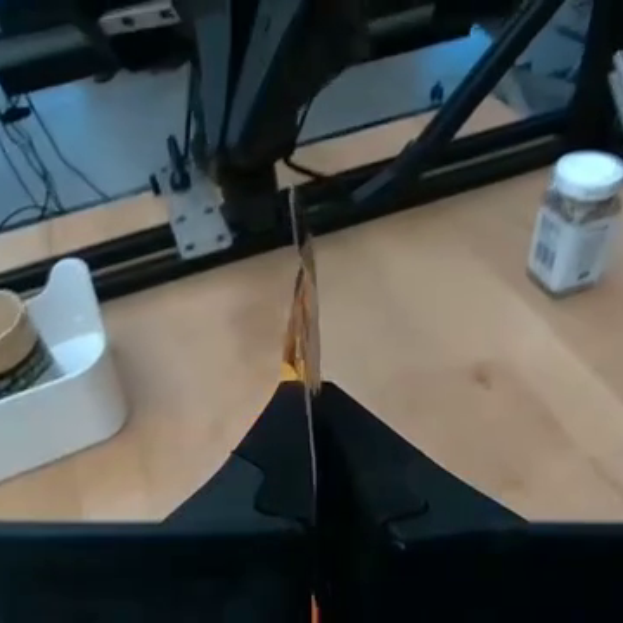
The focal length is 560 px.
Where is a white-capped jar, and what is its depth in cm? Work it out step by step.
Position in the image: (582, 208)
Opposite edges: (562, 295), (593, 151)
Size in the image = √((593 - 562)² + (295 - 151)²) = 147 px
Physical size ≈ 11.2 cm
Depth = focal length × physical size / size in the image = 560 × 11.2 / 147 = 42.7 cm
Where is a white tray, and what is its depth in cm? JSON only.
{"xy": [23, 431], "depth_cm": 38.5}
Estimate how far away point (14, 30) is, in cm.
74.8
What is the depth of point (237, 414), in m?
0.42
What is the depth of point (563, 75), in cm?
241.0
